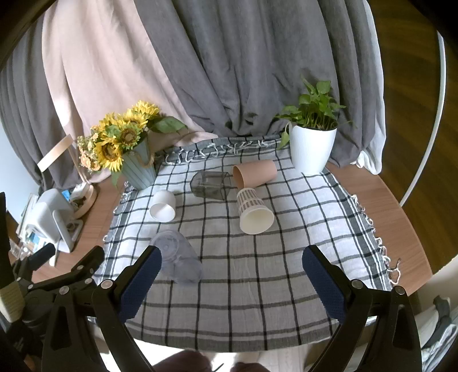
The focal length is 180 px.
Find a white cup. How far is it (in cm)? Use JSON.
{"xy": [161, 211], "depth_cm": 41.1}
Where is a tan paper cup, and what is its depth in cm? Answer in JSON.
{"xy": [253, 173], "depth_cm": 43.9}
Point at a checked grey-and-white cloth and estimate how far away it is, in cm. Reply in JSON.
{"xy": [255, 298], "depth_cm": 27.7}
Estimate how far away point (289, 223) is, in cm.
38.4
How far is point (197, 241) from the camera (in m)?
0.382
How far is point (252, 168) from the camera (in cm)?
44.2
